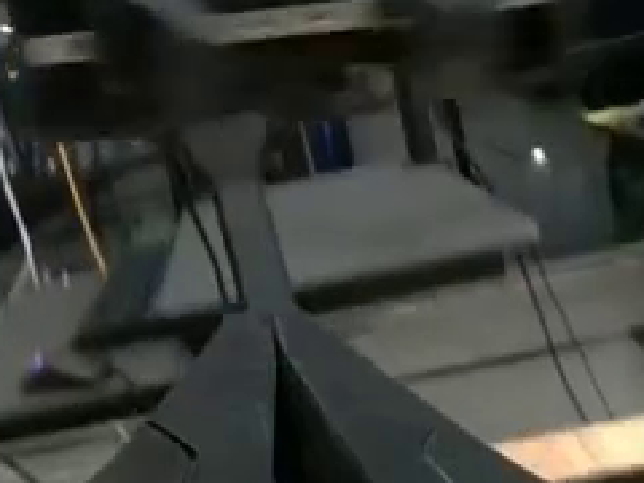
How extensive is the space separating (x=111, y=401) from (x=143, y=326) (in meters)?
0.139

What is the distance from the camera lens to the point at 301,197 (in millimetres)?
1484

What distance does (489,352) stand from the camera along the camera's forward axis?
3.203 metres

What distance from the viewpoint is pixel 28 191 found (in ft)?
11.735

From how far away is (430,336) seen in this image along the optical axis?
3.432 meters

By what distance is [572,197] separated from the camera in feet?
12.436

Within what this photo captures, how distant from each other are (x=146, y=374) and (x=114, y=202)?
8.691 feet

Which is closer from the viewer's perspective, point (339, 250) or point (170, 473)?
point (170, 473)

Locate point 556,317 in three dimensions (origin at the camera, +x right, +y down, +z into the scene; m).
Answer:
(0.852, 0.278, 3.387)

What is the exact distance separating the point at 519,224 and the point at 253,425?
105.4 cm

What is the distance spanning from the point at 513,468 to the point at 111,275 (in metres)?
1.385

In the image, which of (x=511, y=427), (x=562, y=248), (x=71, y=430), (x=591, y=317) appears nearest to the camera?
(x=71, y=430)

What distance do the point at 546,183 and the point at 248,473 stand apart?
12.572ft

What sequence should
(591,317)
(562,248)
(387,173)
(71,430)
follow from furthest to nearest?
(562,248) > (591,317) > (387,173) > (71,430)

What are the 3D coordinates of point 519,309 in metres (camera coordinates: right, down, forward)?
(0.752, 0.262, 3.543)

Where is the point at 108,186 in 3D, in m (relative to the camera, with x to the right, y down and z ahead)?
(-0.901, -0.231, 3.577)

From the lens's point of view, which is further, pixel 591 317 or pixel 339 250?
pixel 591 317

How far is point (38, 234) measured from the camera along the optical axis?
361.8cm

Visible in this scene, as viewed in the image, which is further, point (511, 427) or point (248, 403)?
point (511, 427)

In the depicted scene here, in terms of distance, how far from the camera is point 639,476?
75.6 cm

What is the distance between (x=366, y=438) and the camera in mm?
73

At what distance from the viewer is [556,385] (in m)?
2.911

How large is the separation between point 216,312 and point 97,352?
0.176 meters
